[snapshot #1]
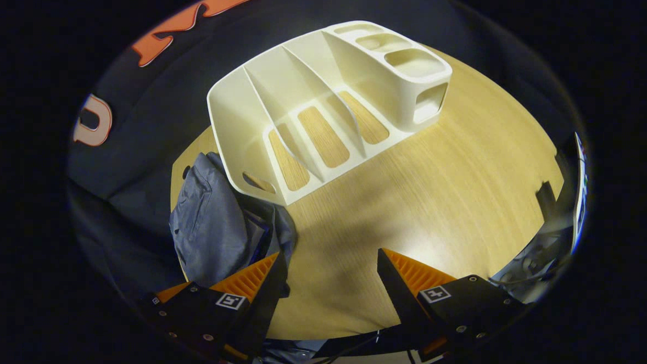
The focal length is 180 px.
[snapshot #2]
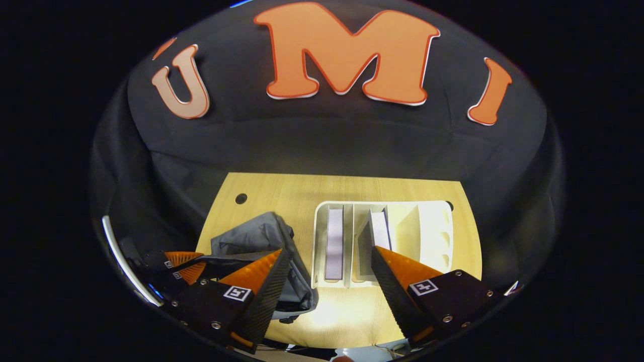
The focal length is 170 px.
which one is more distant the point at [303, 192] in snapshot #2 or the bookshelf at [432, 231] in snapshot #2 I'd go with the point at [303, 192] in snapshot #2.
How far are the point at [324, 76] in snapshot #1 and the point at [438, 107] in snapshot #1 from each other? The distance is about 23.4 cm.
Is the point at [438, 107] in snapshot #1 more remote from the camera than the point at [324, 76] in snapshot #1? no
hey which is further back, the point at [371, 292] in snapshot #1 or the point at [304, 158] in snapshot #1 I'd go with the point at [304, 158] in snapshot #1.
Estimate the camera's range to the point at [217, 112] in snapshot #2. Somewhere near 34.7 cm.
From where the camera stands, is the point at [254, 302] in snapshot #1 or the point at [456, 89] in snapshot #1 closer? The point at [254, 302] in snapshot #1 is nearer the lens.
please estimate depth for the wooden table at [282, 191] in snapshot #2 I'd estimate 62.5 cm.
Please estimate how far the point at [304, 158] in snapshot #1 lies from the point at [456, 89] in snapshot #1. That's roughly 38.8 cm.
